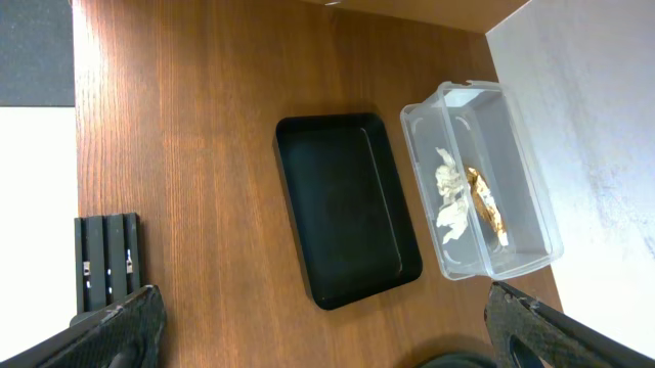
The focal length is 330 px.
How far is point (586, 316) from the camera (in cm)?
64.1
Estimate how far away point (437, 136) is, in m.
0.600
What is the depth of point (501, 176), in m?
0.646
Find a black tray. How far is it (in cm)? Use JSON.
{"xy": [348, 205], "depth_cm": 52.8}
